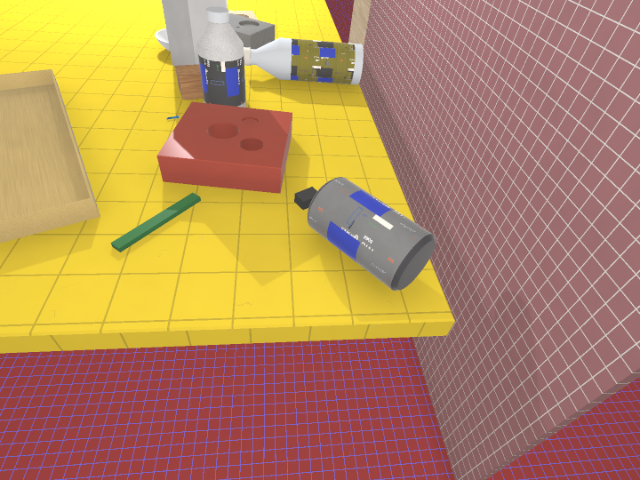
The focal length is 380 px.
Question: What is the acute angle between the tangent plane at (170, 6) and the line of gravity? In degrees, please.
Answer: 0 deg

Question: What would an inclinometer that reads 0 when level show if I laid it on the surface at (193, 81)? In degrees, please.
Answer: 89 deg

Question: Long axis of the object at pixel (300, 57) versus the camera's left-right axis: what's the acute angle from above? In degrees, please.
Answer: 3 deg

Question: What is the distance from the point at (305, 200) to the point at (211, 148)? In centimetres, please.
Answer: 13.5cm

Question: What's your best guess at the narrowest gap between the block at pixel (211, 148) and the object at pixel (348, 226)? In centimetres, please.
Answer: 7.5cm

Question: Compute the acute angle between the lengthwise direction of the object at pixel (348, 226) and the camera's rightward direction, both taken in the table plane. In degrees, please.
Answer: 45 deg

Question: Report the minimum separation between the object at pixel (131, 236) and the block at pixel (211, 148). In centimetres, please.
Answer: 2.2cm

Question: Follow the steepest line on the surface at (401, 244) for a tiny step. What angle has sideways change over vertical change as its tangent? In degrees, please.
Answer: 59 deg

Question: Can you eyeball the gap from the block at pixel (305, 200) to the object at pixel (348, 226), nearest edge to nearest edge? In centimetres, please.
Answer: 3.0cm

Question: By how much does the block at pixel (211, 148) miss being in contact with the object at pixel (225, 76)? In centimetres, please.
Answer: 3.6cm

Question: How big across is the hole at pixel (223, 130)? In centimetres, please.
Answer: 4.2cm

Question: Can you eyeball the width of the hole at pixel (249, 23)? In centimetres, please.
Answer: 4.3cm

